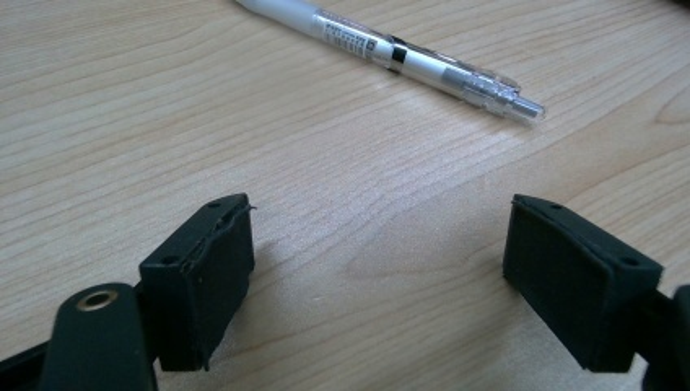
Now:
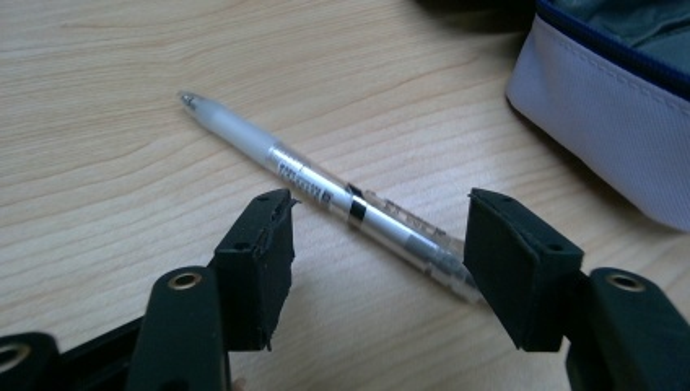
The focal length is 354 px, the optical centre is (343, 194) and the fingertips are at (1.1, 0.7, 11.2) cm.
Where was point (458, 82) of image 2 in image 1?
out of view
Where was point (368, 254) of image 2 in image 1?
[408, 93]
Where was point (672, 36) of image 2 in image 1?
out of view
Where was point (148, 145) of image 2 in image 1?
[200, 28]
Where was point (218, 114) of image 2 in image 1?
out of view
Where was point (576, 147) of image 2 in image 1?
out of view
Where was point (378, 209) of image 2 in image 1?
[417, 51]
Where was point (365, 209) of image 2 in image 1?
[405, 53]
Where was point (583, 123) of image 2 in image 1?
out of view
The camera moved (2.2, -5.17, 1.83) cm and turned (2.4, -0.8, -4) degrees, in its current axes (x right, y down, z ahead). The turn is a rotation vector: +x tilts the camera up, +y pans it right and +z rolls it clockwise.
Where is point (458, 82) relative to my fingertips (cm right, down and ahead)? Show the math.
Same point in image 1: out of view, so can't triangulate
Depth by eye ≈ 16.6 cm
Right of the camera = (x - centre x) * depth / focal length = (458 - 343) * 16.6 / 354 = 5.4 cm
Down from the camera = (y - centre y) * depth / focal length = (82 - 194) * 16.6 / 354 = -5.3 cm
From the fingertips = (right, down, depth) - fingertips = (5.4, -5.3, 16.6) - (1.1, 0.7, 11.2) = (4.3, -6.0, 5.4) cm
Between the fingers? no
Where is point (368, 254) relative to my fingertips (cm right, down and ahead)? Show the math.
Same point in image 1: (408, 93)
Lens distortion: small
With the camera's turn undone = (408, 93) rotated by (-2.4, 0.8, 4) degrees = (419, 113)
Parallax in y = 113 - 254 = -141 px
Pixels from centre = 113 - 194 = -81 px
Depth = (focal length * move down - pixels from centre * move ahead) / parallax = (354 * (-5.17) - (-81) * 1.83) / (-141) = (-1830.18 - (-148.23)) / (-141) = -1681.95 / (-141) = 11.9 cm
Right of the camera = (x - centre x) * depth / focal length = (368 - 343) * 11.9 / 354 = 0.8 cm
Down from the camera = (y - centre y) * depth / focal length = (254 - 194) * 11.9 / 354 = 2.0 cm
From the fingertips = (right, down, depth) - fingertips = (0.8, 2.0, 11.9) - (1.1, 0.7, 11.2) = (-0.3, 1.3, 0.7) cm
Between the fingers? maybe
